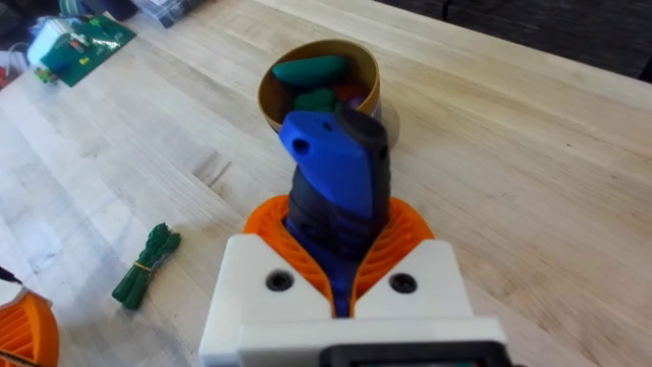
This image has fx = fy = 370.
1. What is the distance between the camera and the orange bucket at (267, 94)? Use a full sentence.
The range from the camera to the orange bucket at (267, 94) is 42.8 cm.
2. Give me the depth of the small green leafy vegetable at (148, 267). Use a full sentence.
The small green leafy vegetable at (148, 267) has a depth from the camera of 44.1 cm.
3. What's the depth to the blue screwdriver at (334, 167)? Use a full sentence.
In camera coordinates, the blue screwdriver at (334, 167) has a depth of 14.1 cm.
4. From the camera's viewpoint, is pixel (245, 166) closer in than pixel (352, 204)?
nope
